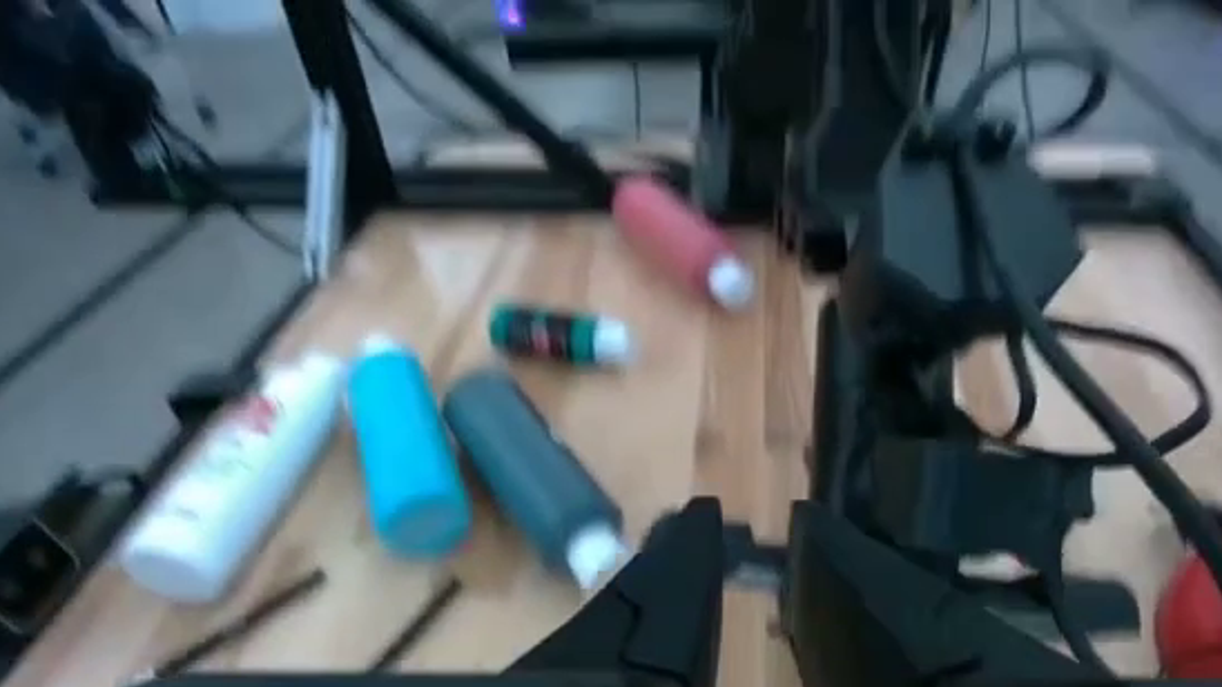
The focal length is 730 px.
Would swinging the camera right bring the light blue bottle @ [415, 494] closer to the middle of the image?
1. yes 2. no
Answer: 2
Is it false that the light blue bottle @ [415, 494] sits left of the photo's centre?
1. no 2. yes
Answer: 1
